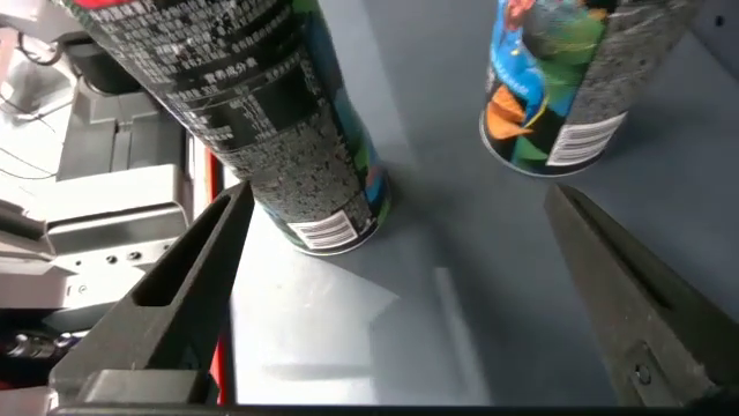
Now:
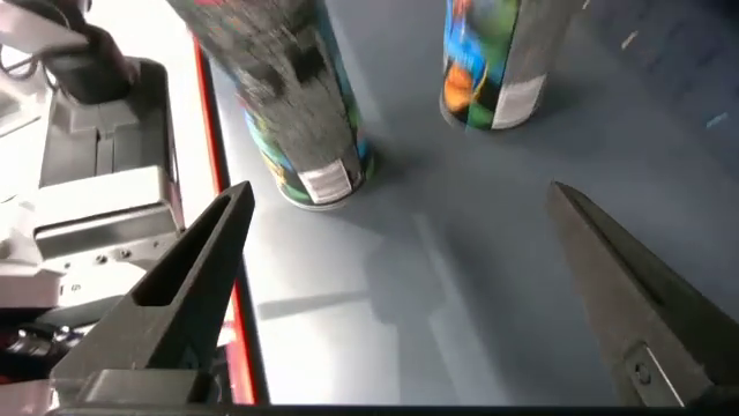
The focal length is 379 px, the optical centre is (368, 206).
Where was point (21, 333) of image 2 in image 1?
[21, 337]
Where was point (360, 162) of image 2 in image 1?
[370, 207]
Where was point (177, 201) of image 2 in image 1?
[189, 202]
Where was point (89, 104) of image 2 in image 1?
[109, 93]
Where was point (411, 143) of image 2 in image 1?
[441, 177]
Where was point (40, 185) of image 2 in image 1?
[58, 178]
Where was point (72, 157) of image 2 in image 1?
[89, 150]
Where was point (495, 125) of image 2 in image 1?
[550, 166]
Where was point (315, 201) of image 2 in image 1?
[317, 248]
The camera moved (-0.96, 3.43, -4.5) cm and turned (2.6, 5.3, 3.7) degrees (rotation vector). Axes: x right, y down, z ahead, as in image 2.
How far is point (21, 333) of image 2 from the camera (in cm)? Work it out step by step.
In image 1: (21, 337)
Lens distortion: small
With the camera's turn undone = (21, 337) rotated by (-2.6, -5.3, -3.7) degrees = (-46, 397)
Parallax in x = -46 - 21 = -67 px
Pixels from centre = -46 - 368 = -414 px
Depth = (focal length × move right - pixels from centre × move ahead) / parallax = (379 × (-0.96) - (-414) × (-4.5)) / (-67) = (-363.84 - 1863) / (-67) = -2226.84 / (-67) = 33.2 cm
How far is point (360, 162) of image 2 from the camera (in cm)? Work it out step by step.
In image 1: (370, 207)
Lens distortion: small
With the camera's turn undone = (370, 207) rotated by (-2.6, -5.3, -3.7) degrees = (335, 225)
Parallax in y = 225 - 162 = 63 px
Pixels from centre = 225 - 206 = 19 px
Depth = (focal length × move down - pixels from centre × move ahead) / parallax = (379 × 3.43 - 19 × (-4.5)) / 63 = (1299.97 - (-85.5)) / 63 = 1385.47 / 63 = 22.0 cm
